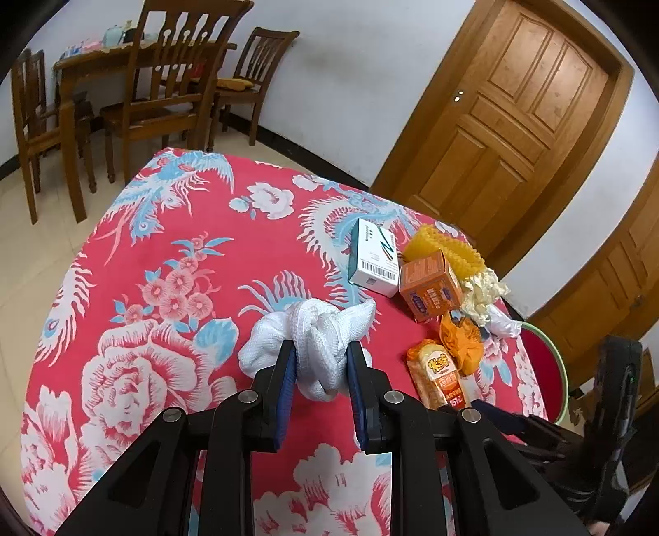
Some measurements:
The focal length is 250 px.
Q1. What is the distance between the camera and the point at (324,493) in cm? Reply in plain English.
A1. 11.8 cm, roughly.

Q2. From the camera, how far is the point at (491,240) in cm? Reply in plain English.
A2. Its depth is about 137.4 cm.

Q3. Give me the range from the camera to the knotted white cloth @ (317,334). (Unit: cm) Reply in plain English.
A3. The depth is 11.1 cm.

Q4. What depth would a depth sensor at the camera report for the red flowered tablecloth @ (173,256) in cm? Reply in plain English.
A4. The red flowered tablecloth @ (173,256) sits about 18.6 cm away.

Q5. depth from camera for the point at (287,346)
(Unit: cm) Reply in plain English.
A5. Roughly 10.9 cm from the viewpoint.

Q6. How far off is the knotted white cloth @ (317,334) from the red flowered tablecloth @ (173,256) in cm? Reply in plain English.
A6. I get 15.1 cm.

